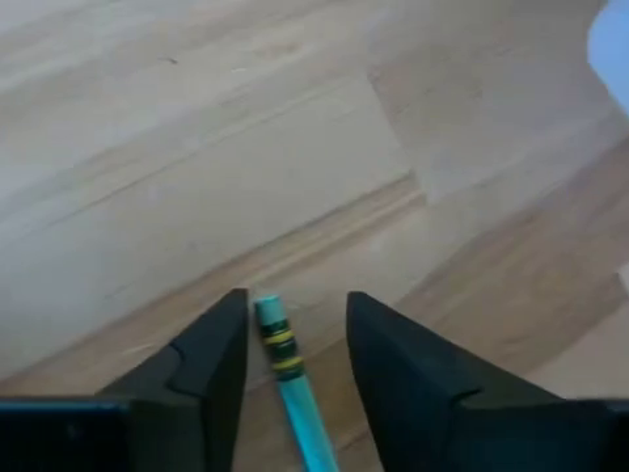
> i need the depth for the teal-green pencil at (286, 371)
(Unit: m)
0.108 metres
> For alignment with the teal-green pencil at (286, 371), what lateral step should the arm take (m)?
0.005 metres to the left
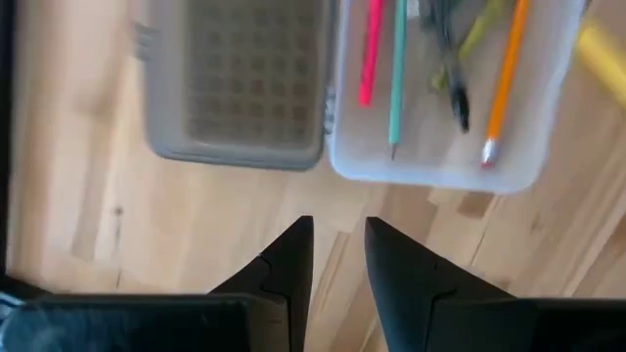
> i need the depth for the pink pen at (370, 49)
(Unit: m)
0.218 metres
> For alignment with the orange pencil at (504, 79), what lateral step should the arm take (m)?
0.117 metres to the right
